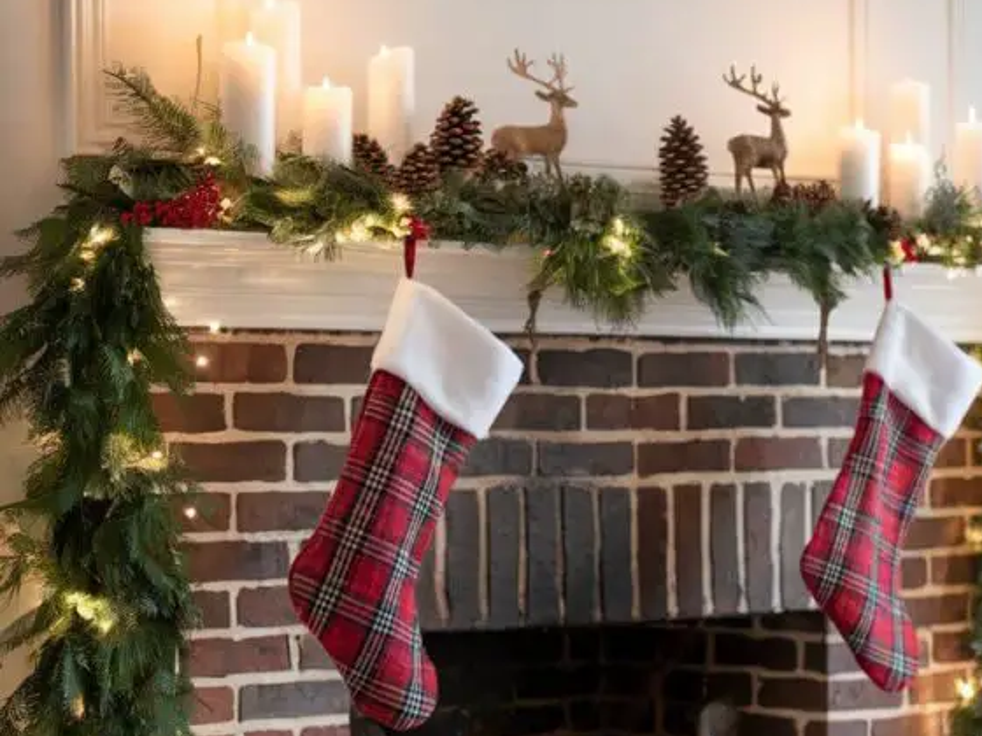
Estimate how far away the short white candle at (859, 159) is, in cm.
397.7
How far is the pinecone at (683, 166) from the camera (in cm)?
381.2
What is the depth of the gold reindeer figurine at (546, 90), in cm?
362.3
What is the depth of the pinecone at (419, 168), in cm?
347.9
